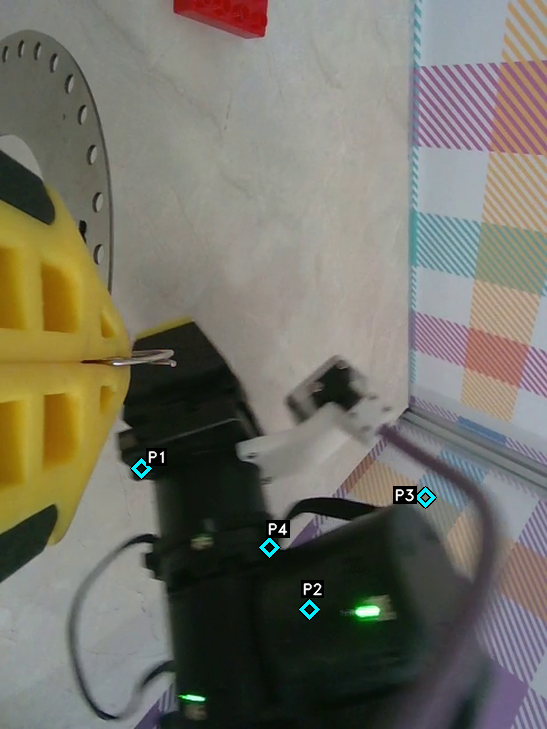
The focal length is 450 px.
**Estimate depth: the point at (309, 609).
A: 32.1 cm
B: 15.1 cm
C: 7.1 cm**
B

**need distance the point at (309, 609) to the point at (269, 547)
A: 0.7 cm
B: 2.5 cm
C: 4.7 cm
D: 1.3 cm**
C

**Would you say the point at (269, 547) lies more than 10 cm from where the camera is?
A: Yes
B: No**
A

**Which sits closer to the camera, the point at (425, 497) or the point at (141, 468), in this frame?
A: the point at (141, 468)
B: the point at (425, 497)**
A

